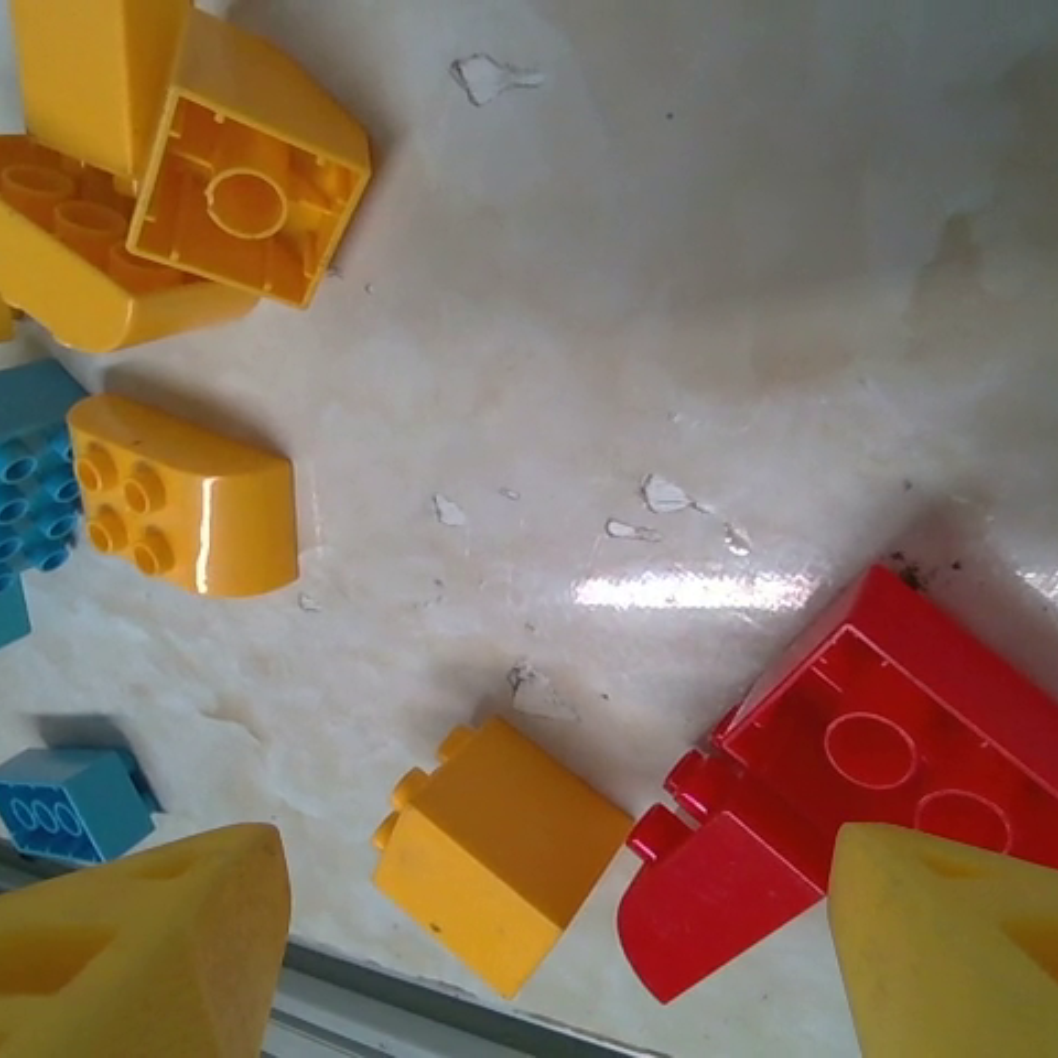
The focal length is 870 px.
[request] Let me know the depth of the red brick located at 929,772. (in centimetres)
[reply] 12.0 centimetres
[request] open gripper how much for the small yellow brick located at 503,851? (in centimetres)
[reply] 4.2 centimetres
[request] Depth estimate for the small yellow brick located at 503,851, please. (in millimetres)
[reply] 166 millimetres
